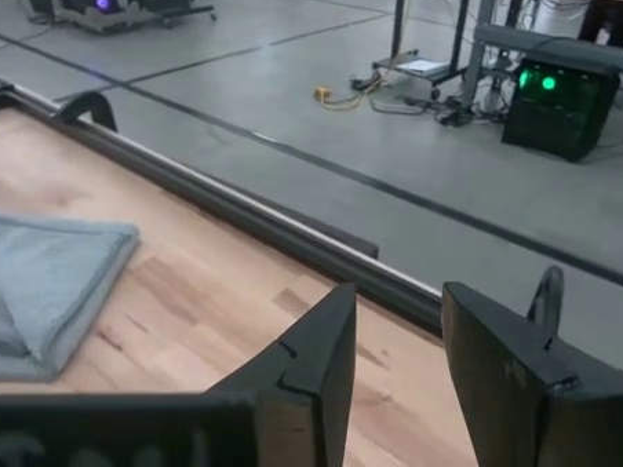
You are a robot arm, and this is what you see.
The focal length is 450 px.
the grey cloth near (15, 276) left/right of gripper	Left
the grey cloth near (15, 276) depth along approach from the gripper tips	20.1 cm
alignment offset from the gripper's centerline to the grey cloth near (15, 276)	Left 26.6 cm, then down 10.0 cm
